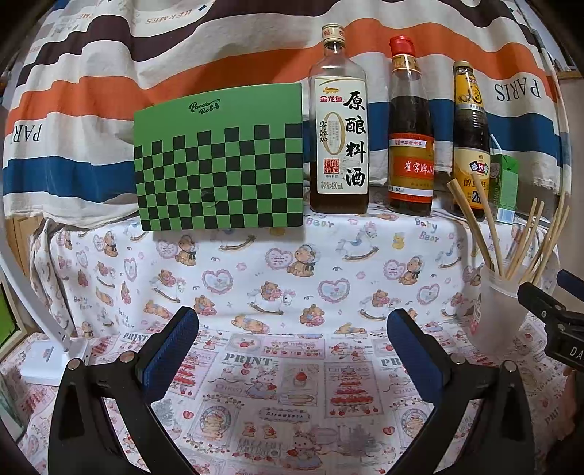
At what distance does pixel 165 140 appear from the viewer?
17.4 centimetres

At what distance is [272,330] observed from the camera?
10.62 inches

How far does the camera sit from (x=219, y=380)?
191mm

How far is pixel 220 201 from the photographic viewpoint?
0.196 m

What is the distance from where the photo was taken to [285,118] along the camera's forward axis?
0.170m

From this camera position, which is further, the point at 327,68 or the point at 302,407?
the point at 327,68

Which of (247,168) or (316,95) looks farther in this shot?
(316,95)

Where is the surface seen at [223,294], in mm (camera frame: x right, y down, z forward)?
(-78, 59, 250)

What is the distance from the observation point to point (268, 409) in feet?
0.528

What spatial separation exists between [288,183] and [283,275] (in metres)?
0.103

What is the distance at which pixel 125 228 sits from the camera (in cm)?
23.2

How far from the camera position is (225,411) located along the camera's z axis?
0.505 ft

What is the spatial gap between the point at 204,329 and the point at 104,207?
241 mm

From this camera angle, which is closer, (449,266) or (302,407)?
(302,407)

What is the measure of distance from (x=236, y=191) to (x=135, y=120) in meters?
0.142

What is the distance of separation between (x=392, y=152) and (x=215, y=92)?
0.217 meters

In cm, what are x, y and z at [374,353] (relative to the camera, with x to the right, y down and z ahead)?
(9.7, 12.7, 22.6)

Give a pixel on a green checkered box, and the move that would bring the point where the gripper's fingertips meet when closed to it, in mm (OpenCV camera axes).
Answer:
(219, 161), offset (-63, -108, 52)
